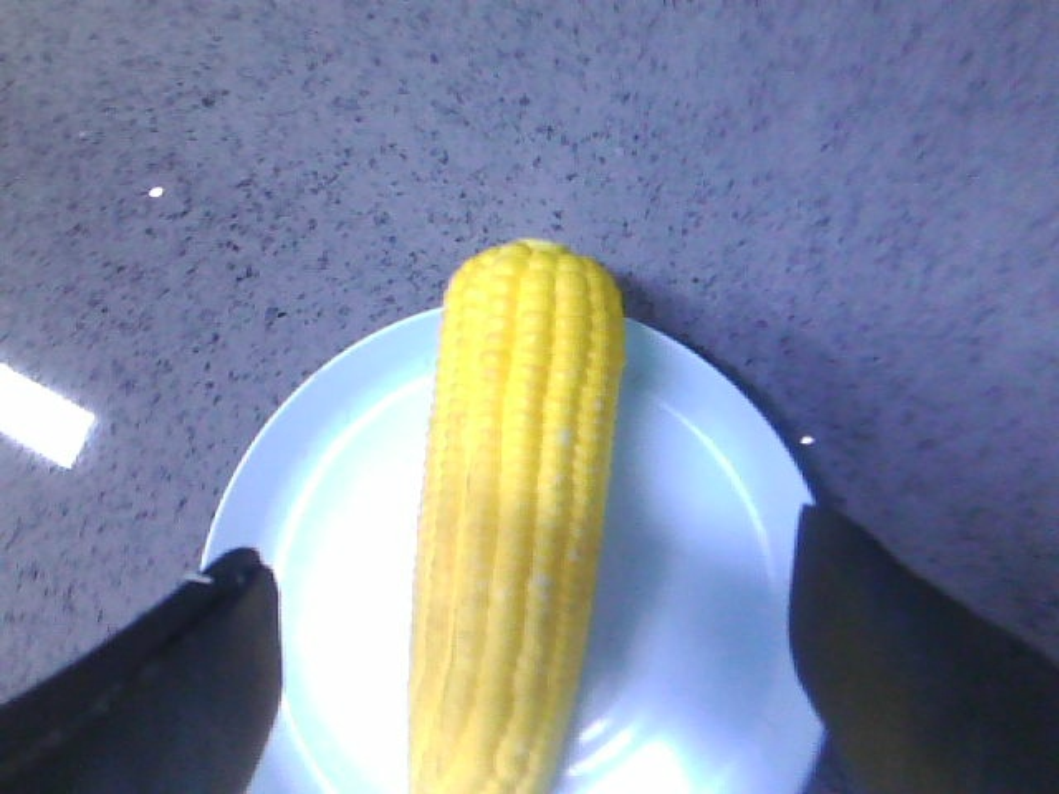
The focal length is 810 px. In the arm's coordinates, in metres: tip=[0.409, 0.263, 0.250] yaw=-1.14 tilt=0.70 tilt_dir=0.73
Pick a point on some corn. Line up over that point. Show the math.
Corn: at (531, 359)
Spot straight below the gripper: (651, 617)
Gap right in the picture ≈ -0.018 m
Gap up in the picture ≈ 0.058 m
Picture right, in the arm's axes = (cos(yaw), sin(yaw)) = (cos(-1.14), sin(-1.14)) = (0.418, -0.909)
Picture up, in the arm's axes = (-sin(yaw), cos(yaw)) = (0.909, 0.418)
Move = gap right × picture right + gap up × picture up = -0.018 × (0.418, -0.909) + 0.058 × (0.909, 0.418) = (0.045, 0.041) m
New position = tip + move = (0.409, 0.263) + (0.045, 0.041) = (0.454, 0.304) m
Length of the move = √(0.045² + 0.041²) = 0.061 m
Lined up before the move (within 0.02 m)? 0.061 ≥ 0.02, so no
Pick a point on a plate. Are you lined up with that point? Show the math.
Plate: at (692, 703)
Spot straight below the gripper: (651, 617)
Gap right in the picture ≈ 0.009 m
Gap up in the picture ≈ -0.023 m
Picture right, in the arm's axes = (cos(yaw), sin(yaw)) = (cos(-1.14), sin(-1.14)) = (0.418, -0.909)
Picture up, in the arm's axes = (-sin(yaw), cos(yaw)) = (0.909, 0.418)
Move = gap right × picture right + gap up × picture up = 0.009 × (0.418, -0.909) + (-0.023) × (0.909, 0.418) = (-0.017, -0.018) m
New position = tip + move = (0.409, 0.263) + (-0.017, -0.018) = (0.392, 0.245) m
Length of the move = √((-0.017)² + (-0.018)²) = 0.025 m
Lined up (within 0.02 m)? 0.025 ≥ 0.02, so no
